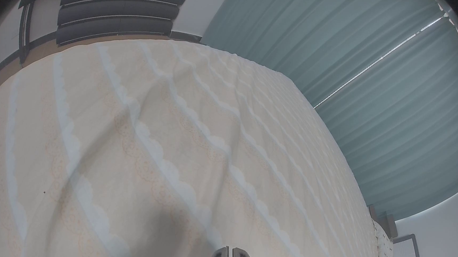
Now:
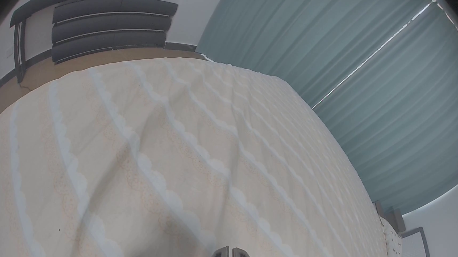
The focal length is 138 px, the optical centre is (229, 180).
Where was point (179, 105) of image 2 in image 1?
[183, 82]
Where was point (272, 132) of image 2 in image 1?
[274, 121]
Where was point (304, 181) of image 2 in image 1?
[303, 172]
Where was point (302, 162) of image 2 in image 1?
[301, 154]
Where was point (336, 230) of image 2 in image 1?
[332, 224]
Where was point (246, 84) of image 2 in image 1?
[251, 74]
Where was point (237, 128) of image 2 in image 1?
[239, 111]
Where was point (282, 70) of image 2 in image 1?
[286, 68]
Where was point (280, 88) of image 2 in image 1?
[284, 83]
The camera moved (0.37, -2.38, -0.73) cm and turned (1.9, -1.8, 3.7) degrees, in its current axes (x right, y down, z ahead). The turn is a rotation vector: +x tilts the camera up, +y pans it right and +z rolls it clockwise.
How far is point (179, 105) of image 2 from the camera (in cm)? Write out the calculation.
In image 1: (183, 82)
Lens distortion: too large to triangulate
Estimated depth ≈ 21.1 cm
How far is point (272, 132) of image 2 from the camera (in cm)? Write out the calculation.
In image 1: (274, 121)
Lens distortion: small
With the camera's turn undone = (274, 121) rotated by (-1.9, 1.8, -3.7) degrees = (274, 123)
Disparity in y = 123 − 132 = -9 px, too small to triangulate
Estimated depth ≈ 33.1 cm
